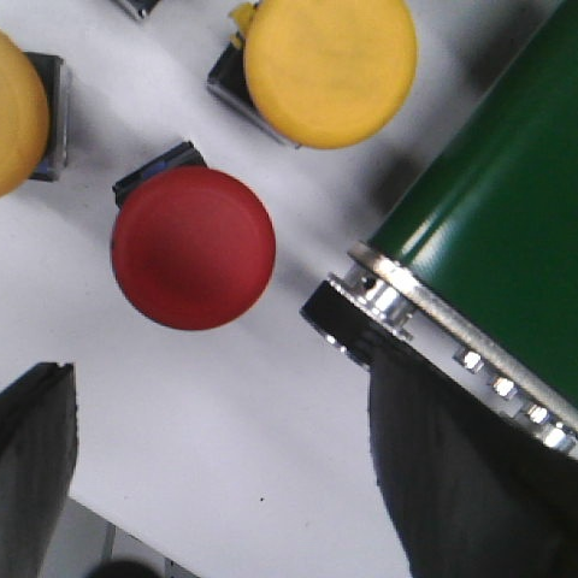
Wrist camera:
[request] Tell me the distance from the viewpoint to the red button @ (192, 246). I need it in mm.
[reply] 134 mm.
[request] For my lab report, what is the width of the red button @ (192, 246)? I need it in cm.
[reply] 3.7 cm.
